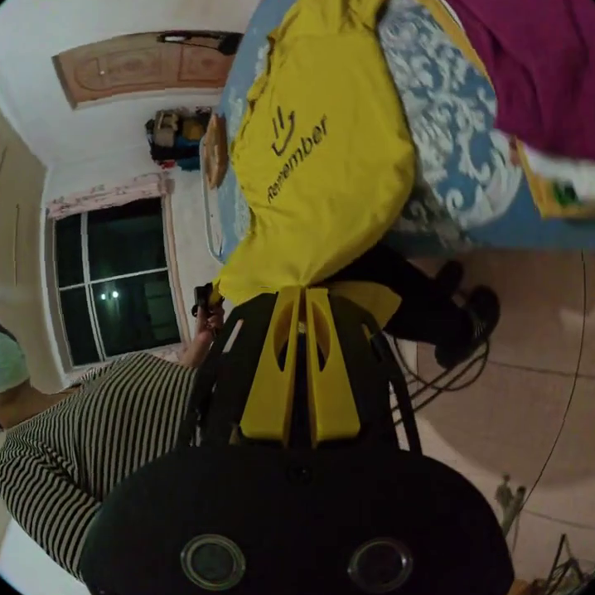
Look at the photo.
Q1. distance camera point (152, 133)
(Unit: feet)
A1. That's 8.2 feet.

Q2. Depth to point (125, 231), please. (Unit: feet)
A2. Somewhere near 11.1 feet.

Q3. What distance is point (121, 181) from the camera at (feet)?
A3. Close to 9.7 feet.

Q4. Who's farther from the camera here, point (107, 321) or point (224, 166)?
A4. I'd go with point (107, 321).

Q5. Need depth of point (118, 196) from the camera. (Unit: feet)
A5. About 9.8 feet from the camera.

